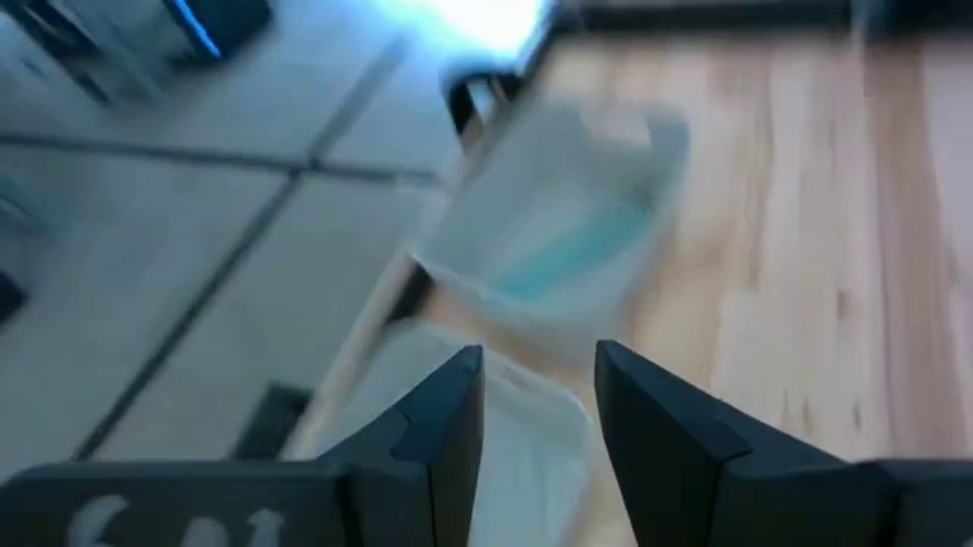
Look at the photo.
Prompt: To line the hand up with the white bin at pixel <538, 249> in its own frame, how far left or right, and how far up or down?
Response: 2.7 centimetres to the right / 6.0 centimetres down

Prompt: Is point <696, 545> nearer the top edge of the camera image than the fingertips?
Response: no

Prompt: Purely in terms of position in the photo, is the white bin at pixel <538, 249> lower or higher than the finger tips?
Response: higher

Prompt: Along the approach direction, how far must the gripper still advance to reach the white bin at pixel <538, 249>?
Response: ~29.1 centimetres

